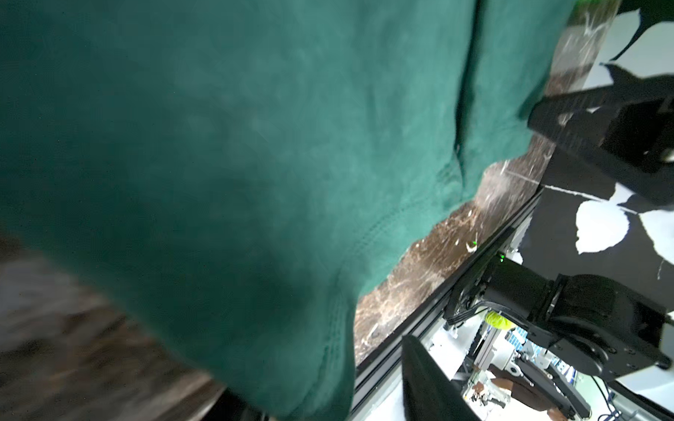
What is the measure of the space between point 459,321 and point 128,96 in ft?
1.155

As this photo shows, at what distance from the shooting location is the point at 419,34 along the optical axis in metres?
0.065

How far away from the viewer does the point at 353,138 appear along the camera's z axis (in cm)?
6.7

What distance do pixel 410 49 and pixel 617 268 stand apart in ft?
2.206

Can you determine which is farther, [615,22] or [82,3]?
[615,22]

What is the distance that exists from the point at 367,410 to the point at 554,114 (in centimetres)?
24.6

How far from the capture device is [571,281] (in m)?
0.285

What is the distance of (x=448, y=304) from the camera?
282 millimetres

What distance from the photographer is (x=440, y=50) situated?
0.240 ft

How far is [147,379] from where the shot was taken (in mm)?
64

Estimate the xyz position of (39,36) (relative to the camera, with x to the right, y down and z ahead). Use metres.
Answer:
(-0.042, -0.023, 0.034)

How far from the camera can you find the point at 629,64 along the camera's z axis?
39.5 cm

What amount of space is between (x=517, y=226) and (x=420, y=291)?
0.933 feet

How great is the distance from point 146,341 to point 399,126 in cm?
8.5

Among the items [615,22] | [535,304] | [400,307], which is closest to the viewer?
[400,307]

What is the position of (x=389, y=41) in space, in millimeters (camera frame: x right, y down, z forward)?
(13, -39, 60)

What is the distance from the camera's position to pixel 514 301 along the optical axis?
0.304m

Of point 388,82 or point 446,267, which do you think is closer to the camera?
point 388,82

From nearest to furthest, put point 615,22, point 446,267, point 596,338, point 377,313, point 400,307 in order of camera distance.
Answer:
1. point 377,313
2. point 400,307
3. point 446,267
4. point 596,338
5. point 615,22

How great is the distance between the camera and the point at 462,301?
28.9 cm

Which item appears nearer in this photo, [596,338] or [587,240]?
[596,338]

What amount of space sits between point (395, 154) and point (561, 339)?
0.330 m

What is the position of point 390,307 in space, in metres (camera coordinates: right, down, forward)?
(0.034, 0.059, 0.163)
